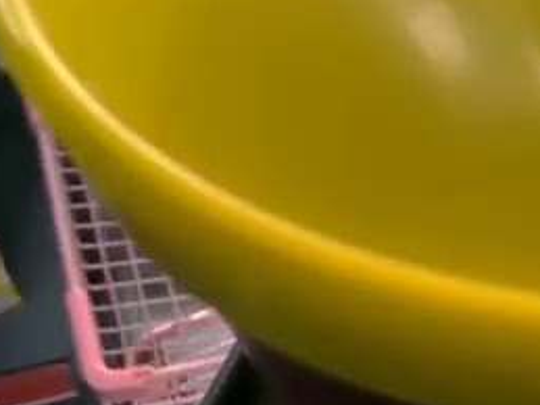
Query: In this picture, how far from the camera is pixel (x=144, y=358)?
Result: around 57.6 centimetres
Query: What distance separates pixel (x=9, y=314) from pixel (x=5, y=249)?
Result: around 6.7 centimetres
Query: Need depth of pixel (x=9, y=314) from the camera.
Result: around 73.2 centimetres
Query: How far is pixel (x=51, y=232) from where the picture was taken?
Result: around 76.8 centimetres
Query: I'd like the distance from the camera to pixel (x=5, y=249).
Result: around 75.7 centimetres
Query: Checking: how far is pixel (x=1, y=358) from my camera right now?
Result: around 71.5 centimetres
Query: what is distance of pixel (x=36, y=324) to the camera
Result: around 73.0 centimetres
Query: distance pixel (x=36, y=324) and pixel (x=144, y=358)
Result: around 19.8 centimetres
